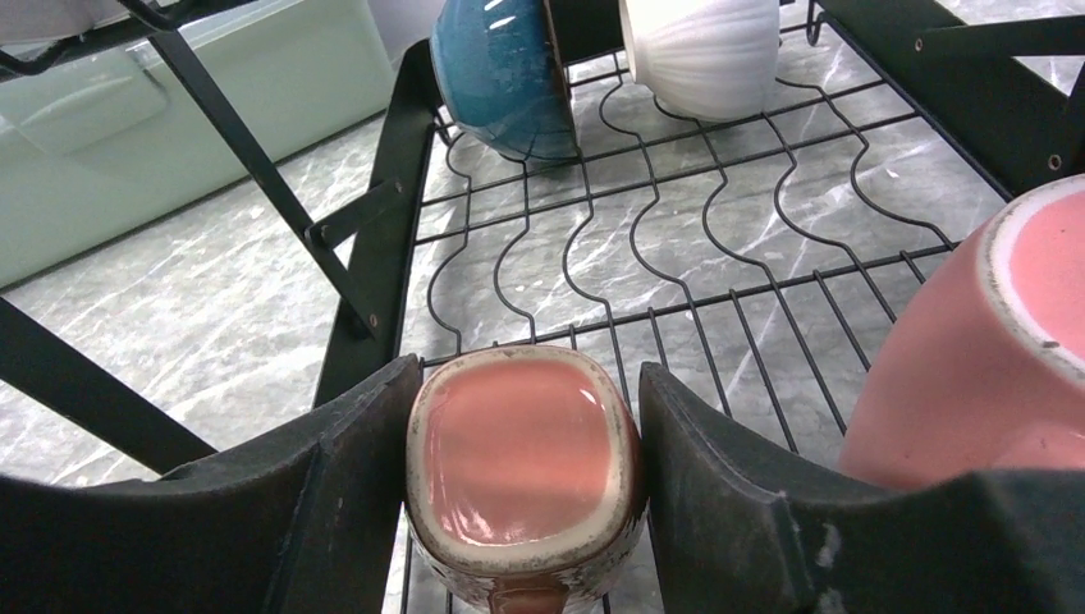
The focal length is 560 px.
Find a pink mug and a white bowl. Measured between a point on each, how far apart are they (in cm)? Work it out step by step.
Pink mug: at (525, 489), depth ≈ 10.5 cm
White bowl: at (703, 44), depth ≈ 29.2 cm
Gap in the image plane ≈ 19.2 cm
Depth gap = 29.2 − 10.5 = 18.7 cm
Distance = √(gap in the image plane² + depth gap²) = √(19.2² + 18.7²) = 26.8 cm
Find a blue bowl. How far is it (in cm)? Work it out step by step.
Position in the image: (499, 70)
Edge pixels: (442, 91), (561, 70)
Apparent span = √((561 − 442)² + (91 − 70)²) = 121 px
Real span ≈ 6.6 cm
Depth = focal length × real span / apparent span = 560 × 6.6 / 121 = 30.5 cm
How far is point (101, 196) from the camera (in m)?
0.430
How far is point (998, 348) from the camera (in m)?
0.091
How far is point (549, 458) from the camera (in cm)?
10.8
